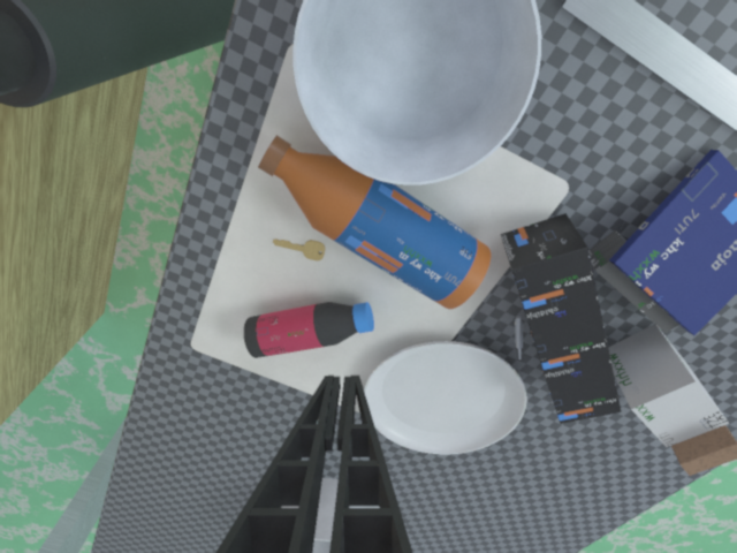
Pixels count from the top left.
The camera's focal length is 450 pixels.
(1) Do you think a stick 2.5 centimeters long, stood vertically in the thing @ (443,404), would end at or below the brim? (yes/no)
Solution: No
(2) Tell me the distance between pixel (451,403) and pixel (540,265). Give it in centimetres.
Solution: 24.5 centimeters
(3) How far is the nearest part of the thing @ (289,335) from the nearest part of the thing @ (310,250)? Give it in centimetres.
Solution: 4.4 centimeters
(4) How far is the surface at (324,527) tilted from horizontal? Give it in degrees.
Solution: 89°
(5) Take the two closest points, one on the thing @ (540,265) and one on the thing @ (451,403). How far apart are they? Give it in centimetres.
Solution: 2.3 centimeters
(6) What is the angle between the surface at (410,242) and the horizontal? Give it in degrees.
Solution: 24°
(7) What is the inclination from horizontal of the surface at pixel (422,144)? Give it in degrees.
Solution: 79°
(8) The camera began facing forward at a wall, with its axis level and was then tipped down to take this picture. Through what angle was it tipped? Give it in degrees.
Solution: 56°
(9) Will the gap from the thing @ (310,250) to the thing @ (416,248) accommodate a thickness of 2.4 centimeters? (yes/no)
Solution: Yes
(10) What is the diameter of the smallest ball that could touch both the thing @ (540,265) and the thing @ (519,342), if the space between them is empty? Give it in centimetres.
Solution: 0.5 centimeters
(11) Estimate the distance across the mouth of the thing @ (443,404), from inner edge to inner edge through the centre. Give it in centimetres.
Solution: 18.1 centimeters
